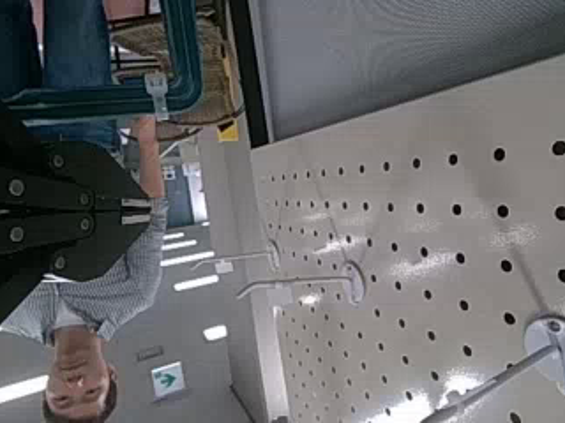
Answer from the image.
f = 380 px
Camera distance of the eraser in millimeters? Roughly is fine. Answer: not in this picture
How far away does the spot at pixel column 237, row 314 sit from the point where this was shot in millimeters? Roughly is fine. Answer: 2538
Given the person and the spot at pixel column 283, row 318, return the one farther from the camera. Answer: person
Does the camera see the spot at pixel column 136, row 330 from a shorter distance than the spot at pixel column 308, row 344? Answer: no
